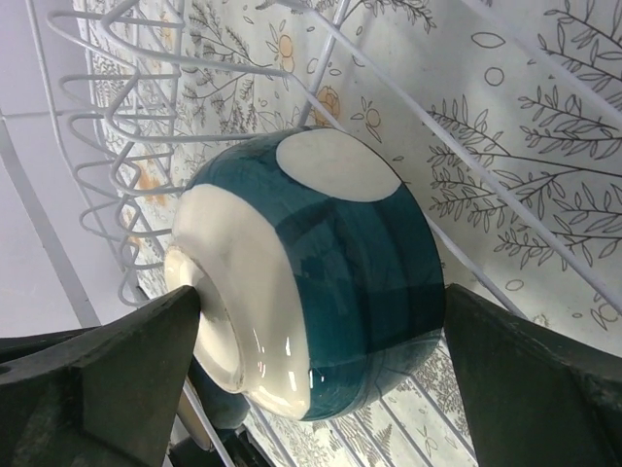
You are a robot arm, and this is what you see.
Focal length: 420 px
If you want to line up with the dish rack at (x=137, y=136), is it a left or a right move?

Left

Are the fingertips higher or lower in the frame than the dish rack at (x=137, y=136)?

Lower

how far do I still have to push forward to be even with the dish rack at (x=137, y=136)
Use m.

0.240 meters

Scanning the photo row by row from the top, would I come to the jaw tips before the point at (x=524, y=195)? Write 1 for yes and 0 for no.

0

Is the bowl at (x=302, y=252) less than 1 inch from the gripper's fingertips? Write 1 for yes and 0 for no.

0

